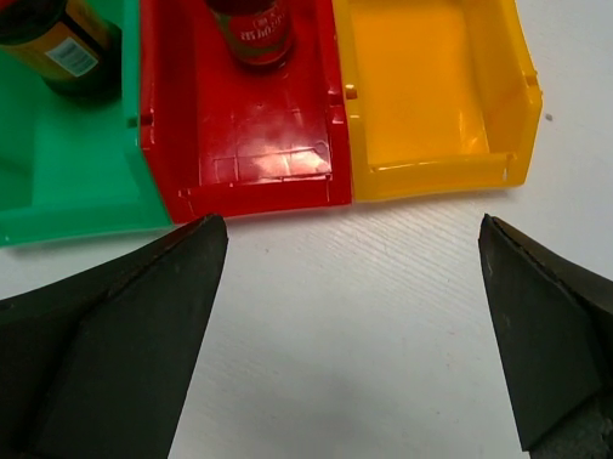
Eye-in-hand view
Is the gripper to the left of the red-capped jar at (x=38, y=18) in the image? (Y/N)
N.
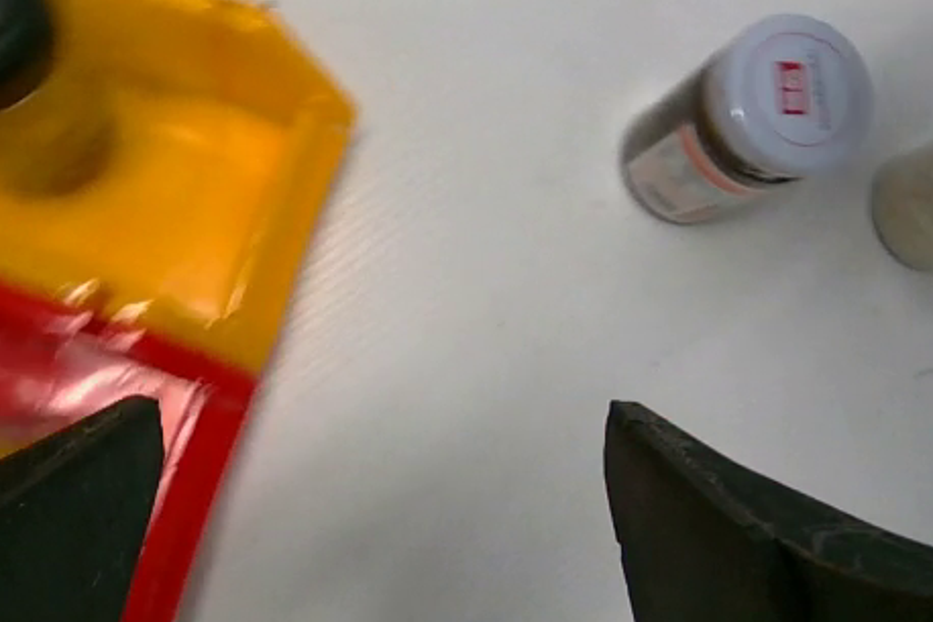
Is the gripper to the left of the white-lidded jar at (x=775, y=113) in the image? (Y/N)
Y.
